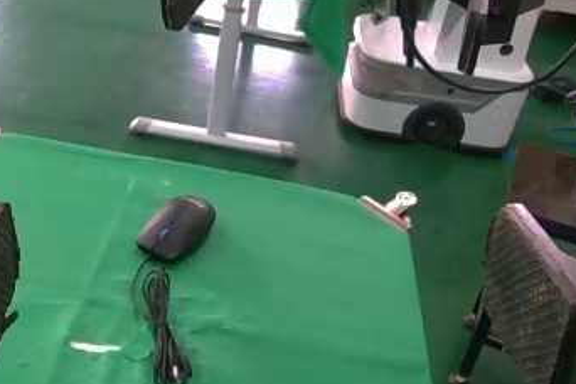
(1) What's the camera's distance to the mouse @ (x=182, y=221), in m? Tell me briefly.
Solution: From the viewpoint of this photo, the mouse @ (x=182, y=221) is 0.767 metres away.
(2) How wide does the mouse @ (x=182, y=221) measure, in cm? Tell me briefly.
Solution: The mouse @ (x=182, y=221) measures 5.7 centimetres across.
